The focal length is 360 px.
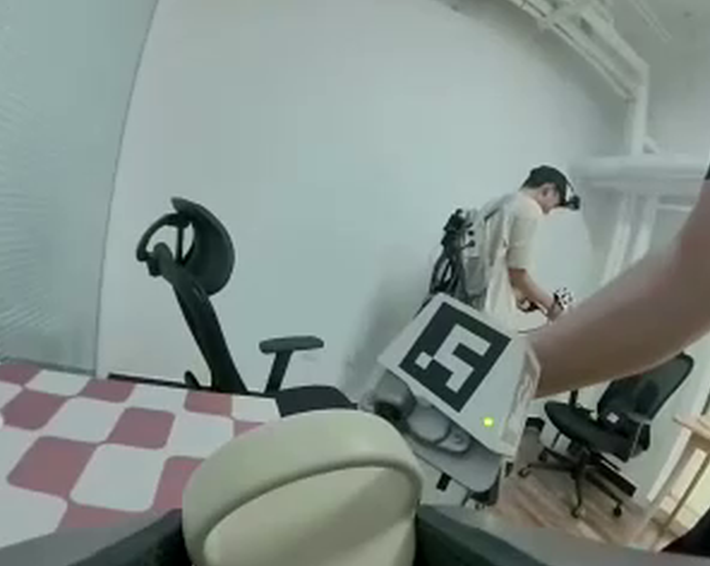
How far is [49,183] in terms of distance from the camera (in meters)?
0.790

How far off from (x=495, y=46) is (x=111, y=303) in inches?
106.90

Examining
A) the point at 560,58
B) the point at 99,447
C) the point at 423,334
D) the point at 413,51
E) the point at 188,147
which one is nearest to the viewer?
the point at 423,334

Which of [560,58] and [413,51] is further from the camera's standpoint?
[560,58]

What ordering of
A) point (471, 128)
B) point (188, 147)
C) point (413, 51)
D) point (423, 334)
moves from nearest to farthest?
point (423, 334), point (188, 147), point (413, 51), point (471, 128)

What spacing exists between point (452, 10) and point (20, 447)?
2.774 metres

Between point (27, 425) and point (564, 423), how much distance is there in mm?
2351

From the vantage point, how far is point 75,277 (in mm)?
1070

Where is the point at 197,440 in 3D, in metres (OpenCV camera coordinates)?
(-0.174, 0.175, 0.356)

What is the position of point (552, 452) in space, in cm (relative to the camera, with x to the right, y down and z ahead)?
(142.5, 114.0, 226.8)

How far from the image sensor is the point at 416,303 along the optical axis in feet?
7.102

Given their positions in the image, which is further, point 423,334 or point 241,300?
point 241,300

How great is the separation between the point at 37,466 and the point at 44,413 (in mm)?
97

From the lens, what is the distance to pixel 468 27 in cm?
209.9

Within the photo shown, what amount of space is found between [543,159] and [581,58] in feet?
3.464

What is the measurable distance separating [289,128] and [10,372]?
1.604 meters

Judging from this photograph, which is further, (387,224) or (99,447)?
(387,224)

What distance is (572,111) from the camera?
98.68 inches

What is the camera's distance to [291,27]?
1.617m

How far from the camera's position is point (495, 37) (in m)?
2.168

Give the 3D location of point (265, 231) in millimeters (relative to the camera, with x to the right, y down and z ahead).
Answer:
(-429, -256, 1717)

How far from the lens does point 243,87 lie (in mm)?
1560

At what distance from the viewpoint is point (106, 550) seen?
5.7 centimetres
